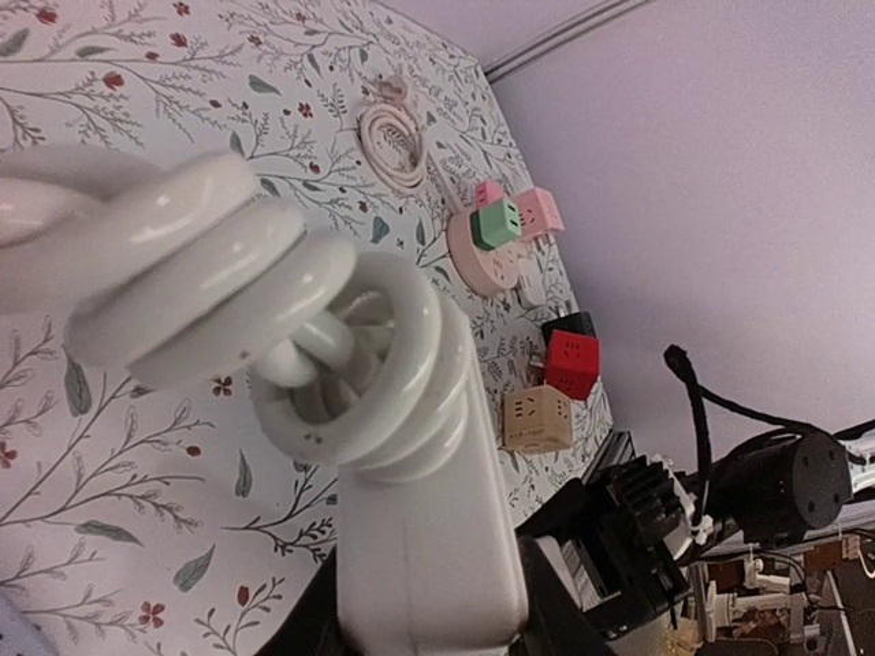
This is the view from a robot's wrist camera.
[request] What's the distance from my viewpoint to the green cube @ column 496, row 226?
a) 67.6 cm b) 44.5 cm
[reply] b)
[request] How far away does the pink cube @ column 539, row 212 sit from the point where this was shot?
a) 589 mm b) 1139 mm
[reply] a)
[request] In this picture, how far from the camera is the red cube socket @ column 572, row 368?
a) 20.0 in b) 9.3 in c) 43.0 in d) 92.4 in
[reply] a)
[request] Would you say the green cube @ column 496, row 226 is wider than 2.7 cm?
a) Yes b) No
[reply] a)
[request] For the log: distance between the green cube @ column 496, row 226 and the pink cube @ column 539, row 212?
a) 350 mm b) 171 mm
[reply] b)
